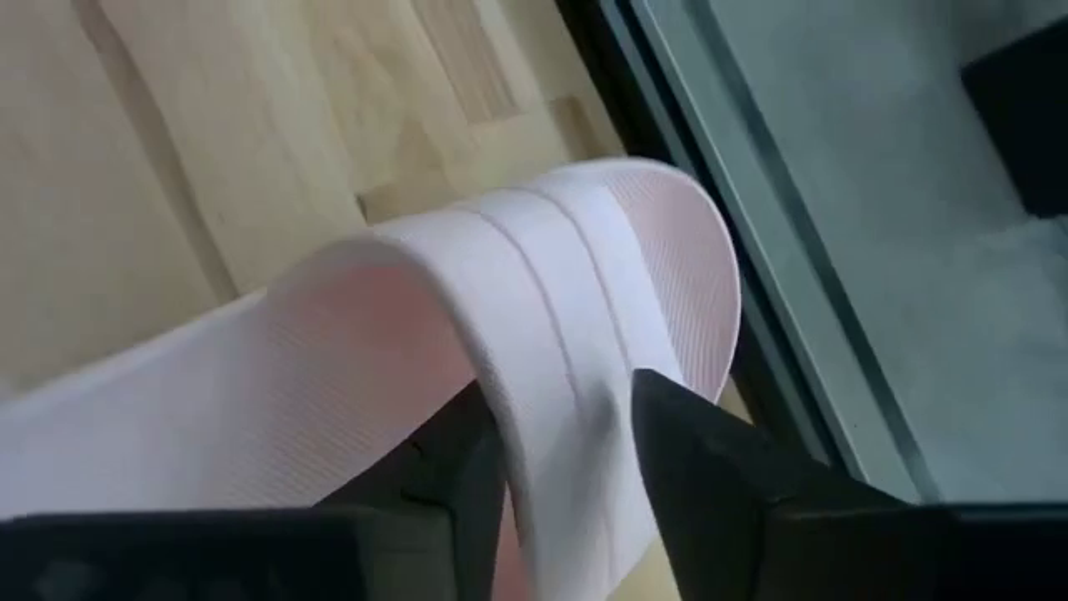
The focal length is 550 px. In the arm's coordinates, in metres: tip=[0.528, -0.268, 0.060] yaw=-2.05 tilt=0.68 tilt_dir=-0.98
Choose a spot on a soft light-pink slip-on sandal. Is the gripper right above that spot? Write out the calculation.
Soft light-pink slip-on sandal: pixel (539, 289)
Going straight down, the gripper lands at: (584, 389)
Error right in the image ≈ -0.010 m
Error up in the image ≈ 0.020 m
Image right, in the arm's axes = (cos(yaw), sin(yaw)) = (cos(-2.05), sin(-2.05)) = (-0.461, -0.887)
Image up, in the arm's axes = (-sin(yaw), cos(yaw)) = (0.887, -0.461)
Move = error right · image right + error up · image up = -0.010 · (-0.461, -0.887) + 0.020 · (0.887, -0.461) = (0.022, 0.000) m
Target = tip + move = (0.528, -0.268) + (0.022, 0.000) = (0.550, -0.268) m
Distance to move = √(0.022² + 0.000²) = 0.022 m
Lined up (within 0.02 m)? 0.022 ≥ 0.02, so no
